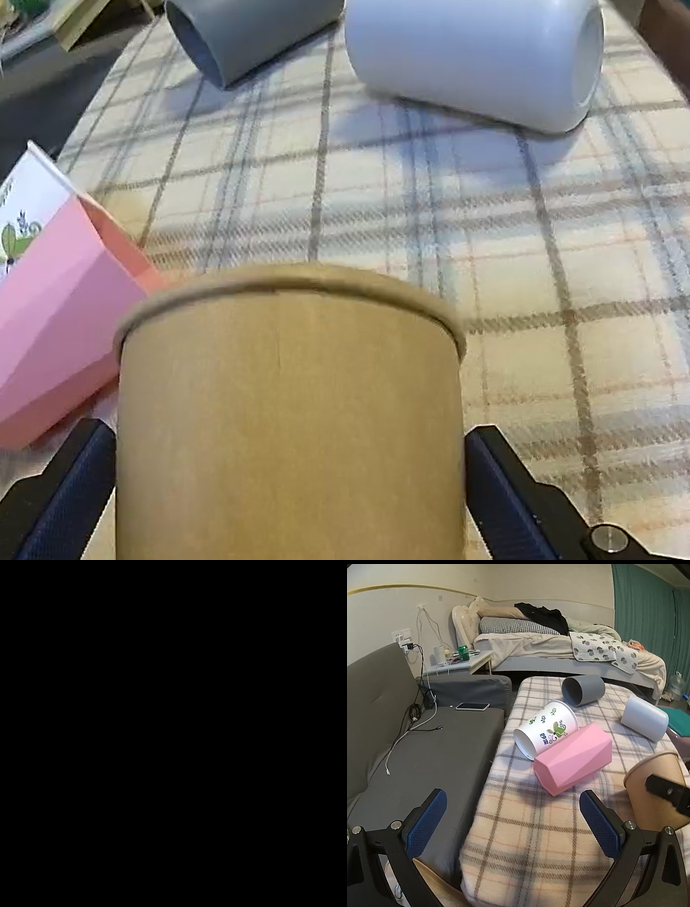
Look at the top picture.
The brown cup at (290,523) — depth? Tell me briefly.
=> Depth: 7.8 cm.
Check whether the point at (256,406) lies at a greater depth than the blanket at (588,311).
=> no
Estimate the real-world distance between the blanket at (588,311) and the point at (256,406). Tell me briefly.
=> About 12.5 cm.
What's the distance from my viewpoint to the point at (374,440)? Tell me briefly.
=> Roughly 8.8 cm.
